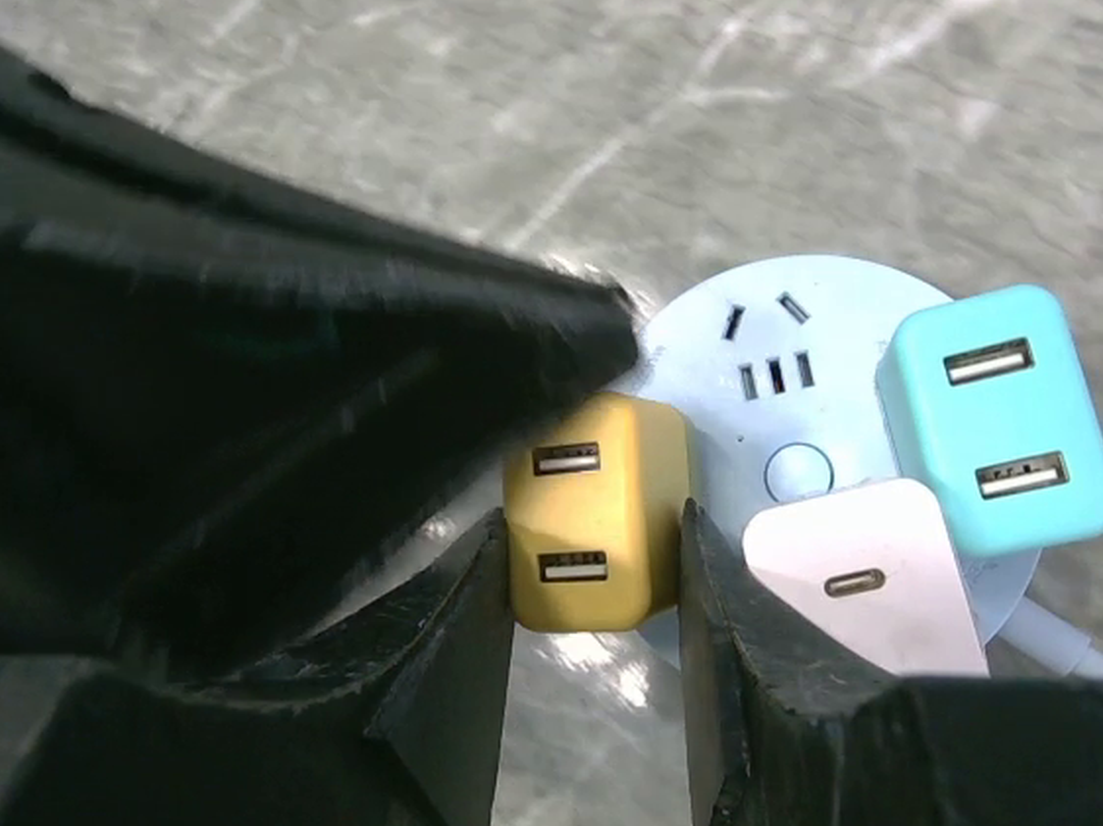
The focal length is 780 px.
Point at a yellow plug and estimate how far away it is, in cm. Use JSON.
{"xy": [591, 515], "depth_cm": 12.6}
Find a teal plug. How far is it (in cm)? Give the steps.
Location: (997, 420)
Edge pixels: (959, 301), (1029, 548)
Size in pixels = sqrt((1029 - 959)**2 + (548 - 301)**2) = 257 px
Physical size ~ 4.3 cm
Distance from the camera = focal length * physical size / size in pixels = 780 * 4.3 / 257 = 13.1 cm
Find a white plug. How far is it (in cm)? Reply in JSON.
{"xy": [864, 577], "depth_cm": 9.5}
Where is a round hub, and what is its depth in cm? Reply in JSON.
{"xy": [805, 322], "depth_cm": 16.5}
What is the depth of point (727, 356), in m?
0.169
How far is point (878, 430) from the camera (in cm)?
15.7
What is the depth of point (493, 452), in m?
0.106
